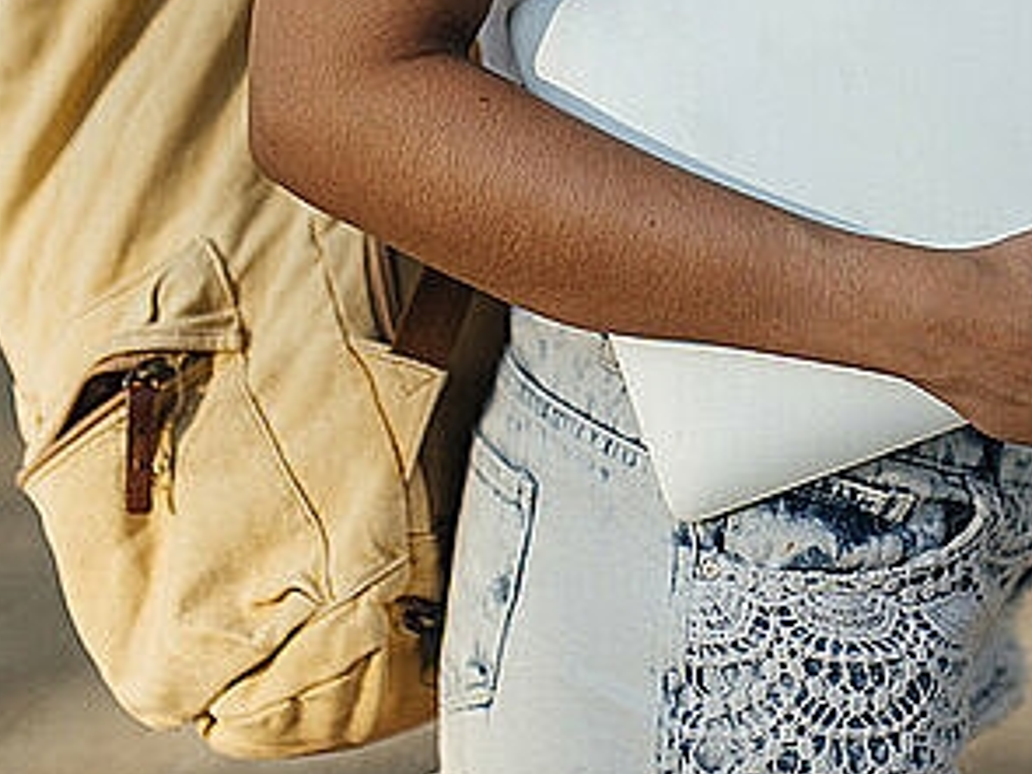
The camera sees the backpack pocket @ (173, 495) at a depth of 1.42 m.
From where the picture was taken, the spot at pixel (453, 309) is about 1.39 m away.
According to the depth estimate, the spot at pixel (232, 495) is 1.42 m from the camera.
